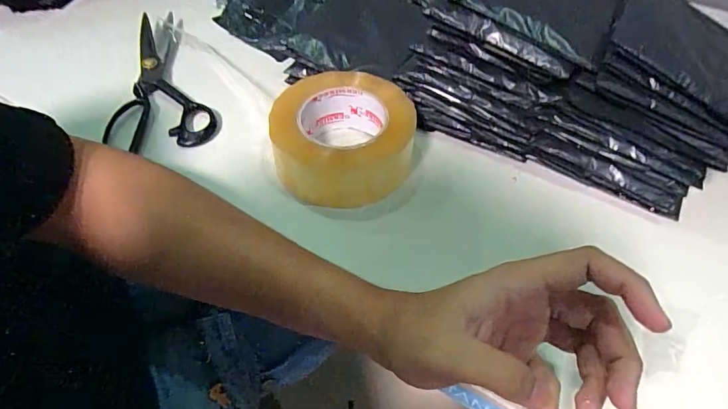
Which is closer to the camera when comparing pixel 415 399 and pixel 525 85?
pixel 525 85

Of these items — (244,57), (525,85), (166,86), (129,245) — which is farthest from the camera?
(244,57)

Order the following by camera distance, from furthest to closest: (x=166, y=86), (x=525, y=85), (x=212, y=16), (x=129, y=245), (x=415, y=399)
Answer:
1. (x=415, y=399)
2. (x=212, y=16)
3. (x=166, y=86)
4. (x=525, y=85)
5. (x=129, y=245)

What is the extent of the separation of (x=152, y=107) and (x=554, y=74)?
398mm

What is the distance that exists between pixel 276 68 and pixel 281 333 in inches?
12.23

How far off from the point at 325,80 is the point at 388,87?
0.199 ft

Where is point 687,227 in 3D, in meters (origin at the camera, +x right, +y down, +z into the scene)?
(0.274, 0.019, 0.373)

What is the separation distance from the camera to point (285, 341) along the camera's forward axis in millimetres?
518

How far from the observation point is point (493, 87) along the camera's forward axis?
1.260ft

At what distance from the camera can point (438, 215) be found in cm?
39.1

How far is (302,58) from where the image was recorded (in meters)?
0.475

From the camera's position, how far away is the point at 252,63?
522 mm

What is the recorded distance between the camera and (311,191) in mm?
394

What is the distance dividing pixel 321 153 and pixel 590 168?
9.26 inches

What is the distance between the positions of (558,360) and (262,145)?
320mm

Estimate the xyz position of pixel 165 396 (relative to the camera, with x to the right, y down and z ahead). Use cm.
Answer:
(-20.4, 19.7, 45.1)

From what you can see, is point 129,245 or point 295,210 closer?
point 129,245

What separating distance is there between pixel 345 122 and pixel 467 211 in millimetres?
152

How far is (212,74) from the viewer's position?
0.513m

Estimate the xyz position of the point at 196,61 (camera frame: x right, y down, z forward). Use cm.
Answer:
(-20.0, -17.1, 52.5)

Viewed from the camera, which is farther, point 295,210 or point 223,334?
point 223,334

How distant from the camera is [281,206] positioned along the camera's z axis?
395 millimetres

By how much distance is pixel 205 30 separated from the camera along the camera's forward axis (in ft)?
1.857
